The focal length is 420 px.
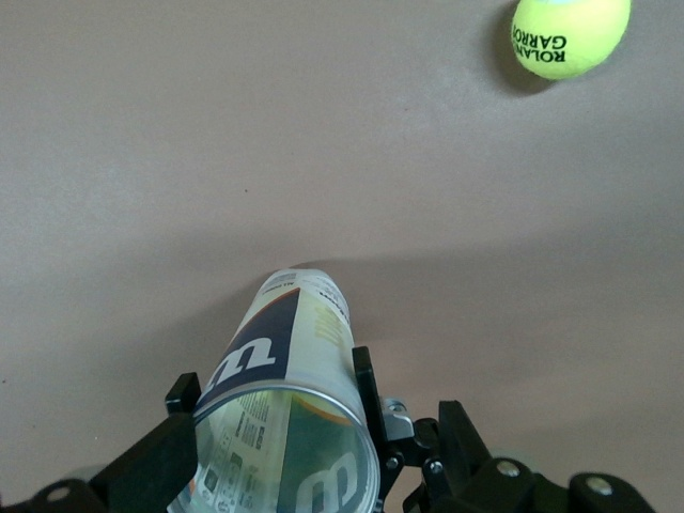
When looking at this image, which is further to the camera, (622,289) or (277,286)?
(622,289)

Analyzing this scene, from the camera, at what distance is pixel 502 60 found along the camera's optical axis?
0.305m

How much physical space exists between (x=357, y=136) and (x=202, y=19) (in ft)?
0.459

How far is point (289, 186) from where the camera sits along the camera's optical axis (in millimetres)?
325

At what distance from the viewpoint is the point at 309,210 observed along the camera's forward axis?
0.329m

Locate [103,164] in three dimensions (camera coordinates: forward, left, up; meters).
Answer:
(0.320, 0.189, 0.074)

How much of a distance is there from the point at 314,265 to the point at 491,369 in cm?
17.9

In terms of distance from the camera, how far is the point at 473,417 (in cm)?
37.0

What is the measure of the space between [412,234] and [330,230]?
0.215 feet

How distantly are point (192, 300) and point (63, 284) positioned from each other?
10.9cm

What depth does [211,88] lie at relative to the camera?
30.9cm

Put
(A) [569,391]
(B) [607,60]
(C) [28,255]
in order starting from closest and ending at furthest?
(B) [607,60] < (C) [28,255] < (A) [569,391]

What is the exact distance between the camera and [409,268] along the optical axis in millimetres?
340

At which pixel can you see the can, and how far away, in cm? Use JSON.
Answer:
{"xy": [286, 417], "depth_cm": 20.3}

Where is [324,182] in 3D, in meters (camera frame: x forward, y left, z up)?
(0.324, 0.016, 0.059)

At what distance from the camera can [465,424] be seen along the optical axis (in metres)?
0.125

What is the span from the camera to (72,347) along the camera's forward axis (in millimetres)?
355
